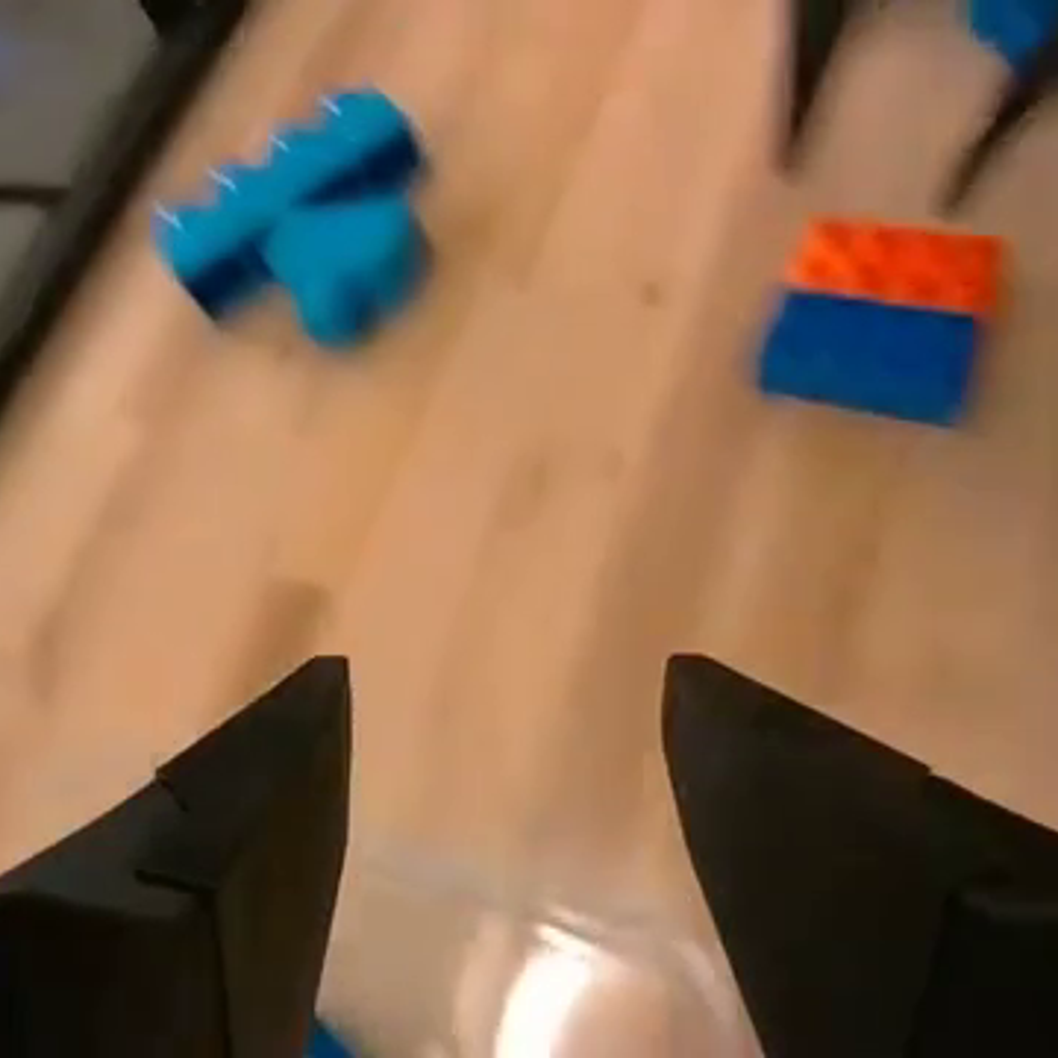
Query: Please work out how wide the blue block at (874, 357) is.
Result: About 0.035 m.
Query: The joined blue-and-orange block at (894, 289) width?
Result: About 0.061 m.
Query: Distance between the blue block at (874, 357) and the joined blue-and-orange block at (894, 289) please
Result: About 0.028 m.
